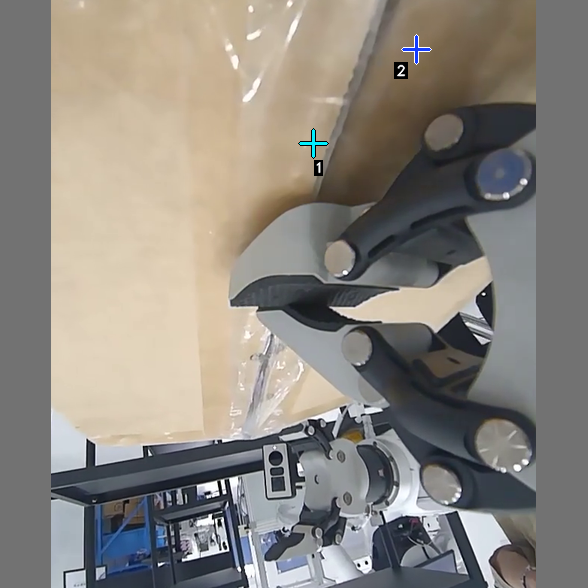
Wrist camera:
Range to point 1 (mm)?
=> 99 mm
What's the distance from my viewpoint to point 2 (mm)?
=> 86 mm
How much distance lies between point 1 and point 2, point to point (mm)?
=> 30 mm
